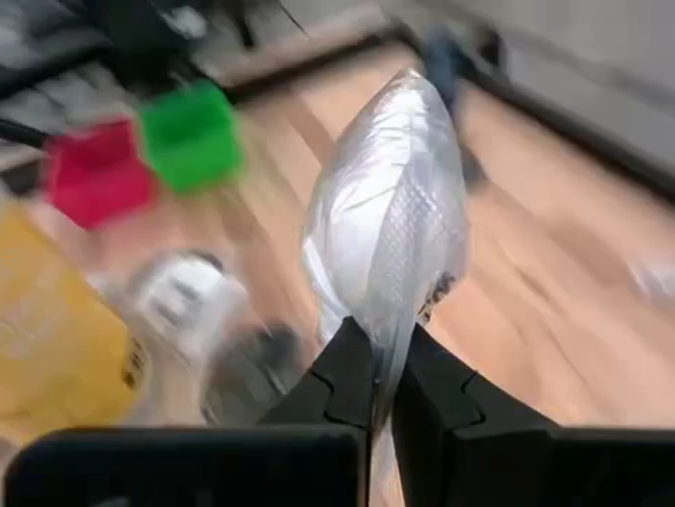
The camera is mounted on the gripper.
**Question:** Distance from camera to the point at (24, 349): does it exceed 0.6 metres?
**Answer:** no

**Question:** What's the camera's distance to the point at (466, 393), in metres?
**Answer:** 0.068 metres

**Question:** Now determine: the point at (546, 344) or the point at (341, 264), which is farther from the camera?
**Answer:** the point at (546, 344)

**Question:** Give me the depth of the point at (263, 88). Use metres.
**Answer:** 0.709 metres

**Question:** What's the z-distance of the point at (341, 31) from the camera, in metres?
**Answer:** 0.792 metres

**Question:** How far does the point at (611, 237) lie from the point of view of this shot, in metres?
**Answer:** 0.380 metres

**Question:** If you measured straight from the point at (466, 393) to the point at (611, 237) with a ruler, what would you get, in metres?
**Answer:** 0.378 metres

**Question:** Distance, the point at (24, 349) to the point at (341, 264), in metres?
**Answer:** 0.246 metres

